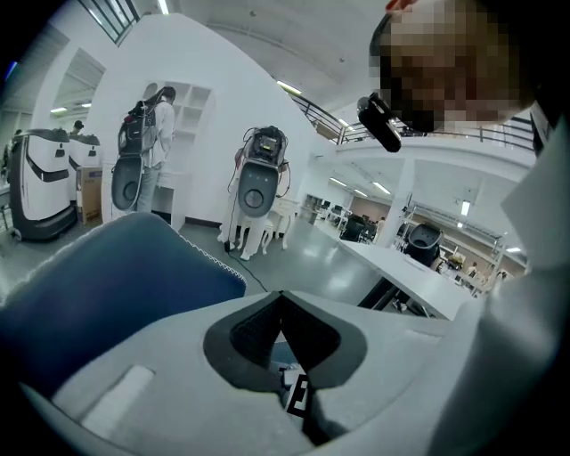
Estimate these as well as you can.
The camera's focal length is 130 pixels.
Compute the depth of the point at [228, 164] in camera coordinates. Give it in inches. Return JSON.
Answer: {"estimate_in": 68.7}
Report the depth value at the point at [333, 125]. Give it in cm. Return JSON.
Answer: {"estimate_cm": 373.2}
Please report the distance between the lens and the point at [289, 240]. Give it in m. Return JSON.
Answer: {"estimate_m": 2.641}
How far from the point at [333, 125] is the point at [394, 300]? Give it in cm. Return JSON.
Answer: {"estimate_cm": 498.8}
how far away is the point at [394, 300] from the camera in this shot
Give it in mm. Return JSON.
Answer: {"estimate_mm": 1445}
